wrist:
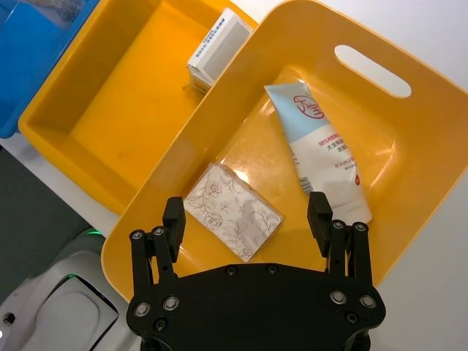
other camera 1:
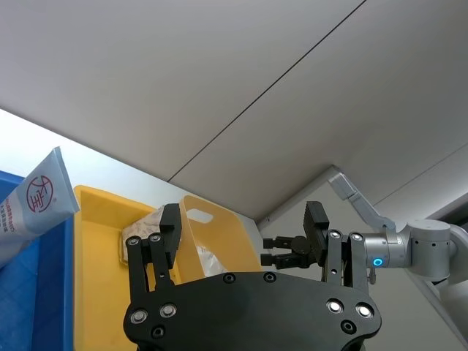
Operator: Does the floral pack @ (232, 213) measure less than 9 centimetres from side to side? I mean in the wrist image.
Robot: yes
